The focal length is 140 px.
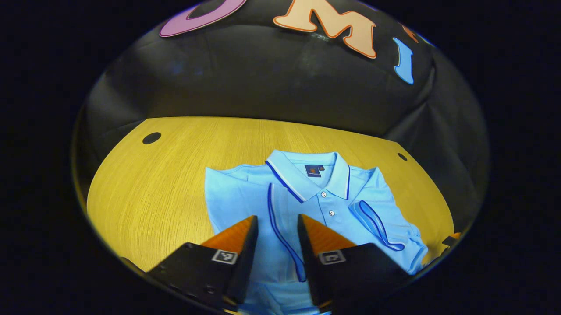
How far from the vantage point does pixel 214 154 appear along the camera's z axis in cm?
23.9

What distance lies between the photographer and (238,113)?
362 millimetres

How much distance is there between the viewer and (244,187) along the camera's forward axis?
0.625 feet

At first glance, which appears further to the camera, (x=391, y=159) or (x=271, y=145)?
(x=391, y=159)

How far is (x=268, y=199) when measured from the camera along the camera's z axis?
18.1 centimetres

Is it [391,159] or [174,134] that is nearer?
[174,134]

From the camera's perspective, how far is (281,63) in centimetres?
27.1

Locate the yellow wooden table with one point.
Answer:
(153,188)

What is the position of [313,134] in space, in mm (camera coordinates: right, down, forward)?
(90, -80, 372)

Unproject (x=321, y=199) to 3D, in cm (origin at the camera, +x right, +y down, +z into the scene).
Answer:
(6.0, 6.6, 19.8)

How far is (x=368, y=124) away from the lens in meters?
0.445

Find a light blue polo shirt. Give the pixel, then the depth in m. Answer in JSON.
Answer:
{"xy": [245, 192], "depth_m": 0.184}

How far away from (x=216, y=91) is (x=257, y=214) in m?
0.347

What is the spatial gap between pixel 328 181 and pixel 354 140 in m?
0.261

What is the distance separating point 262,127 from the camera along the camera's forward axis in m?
0.351

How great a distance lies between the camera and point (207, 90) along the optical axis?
29.2cm

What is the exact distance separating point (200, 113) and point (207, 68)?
150 millimetres

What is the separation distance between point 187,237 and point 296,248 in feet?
0.419
